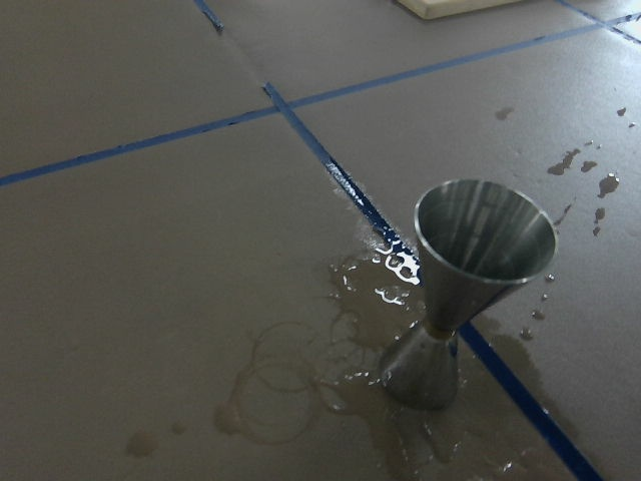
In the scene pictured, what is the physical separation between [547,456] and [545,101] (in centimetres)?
31.4

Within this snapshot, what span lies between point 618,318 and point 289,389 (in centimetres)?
19.4

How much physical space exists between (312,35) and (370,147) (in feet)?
0.615

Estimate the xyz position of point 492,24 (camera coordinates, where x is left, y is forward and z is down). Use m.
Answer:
(-0.188, 0.511, -0.240)

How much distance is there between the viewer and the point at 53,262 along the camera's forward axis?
0.285m

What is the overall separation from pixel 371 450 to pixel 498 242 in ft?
0.381

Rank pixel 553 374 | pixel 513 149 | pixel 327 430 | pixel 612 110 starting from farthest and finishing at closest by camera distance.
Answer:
1. pixel 612 110
2. pixel 513 149
3. pixel 553 374
4. pixel 327 430

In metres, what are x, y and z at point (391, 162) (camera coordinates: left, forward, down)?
(-0.053, 0.354, -0.061)

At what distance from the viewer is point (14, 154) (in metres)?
0.349

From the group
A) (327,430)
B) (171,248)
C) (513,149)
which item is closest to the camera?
(327,430)

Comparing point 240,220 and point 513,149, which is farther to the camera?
point 513,149

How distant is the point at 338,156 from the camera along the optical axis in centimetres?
35.8

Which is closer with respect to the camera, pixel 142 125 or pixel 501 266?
pixel 501 266

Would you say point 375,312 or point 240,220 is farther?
point 240,220

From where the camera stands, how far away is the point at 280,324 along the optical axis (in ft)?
0.859

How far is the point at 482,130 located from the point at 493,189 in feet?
0.770

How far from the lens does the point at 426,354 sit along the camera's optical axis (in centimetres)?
21.3

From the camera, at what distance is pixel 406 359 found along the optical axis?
0.223 m

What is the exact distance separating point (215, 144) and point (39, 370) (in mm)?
198

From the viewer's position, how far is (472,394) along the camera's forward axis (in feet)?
0.782

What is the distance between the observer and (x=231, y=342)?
254 mm

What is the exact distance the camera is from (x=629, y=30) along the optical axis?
51.3cm

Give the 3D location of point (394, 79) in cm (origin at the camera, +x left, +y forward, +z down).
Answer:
(-6.8, 43.2, -15.1)
